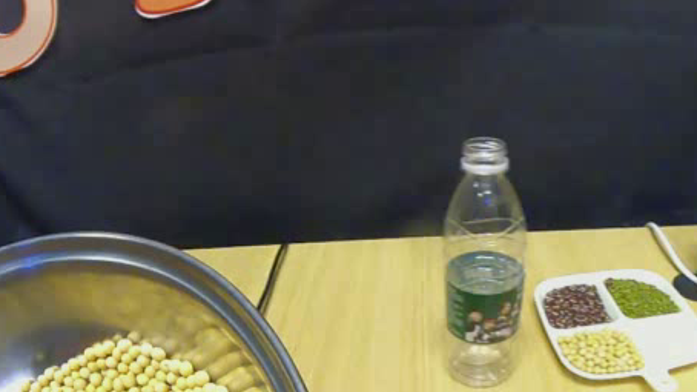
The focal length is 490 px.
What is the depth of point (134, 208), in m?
0.686
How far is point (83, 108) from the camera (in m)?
0.564
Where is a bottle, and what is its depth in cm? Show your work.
Location: (487, 212)
Opposite edges: (445, 262), (522, 262)
Apparent span = 522 - 445 = 77 px
Actual span ≈ 5.5 cm
Distance = focal length * actual span / apparent span = 490 * 5.5 / 77 = 35.0 cm
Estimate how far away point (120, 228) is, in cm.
70.6
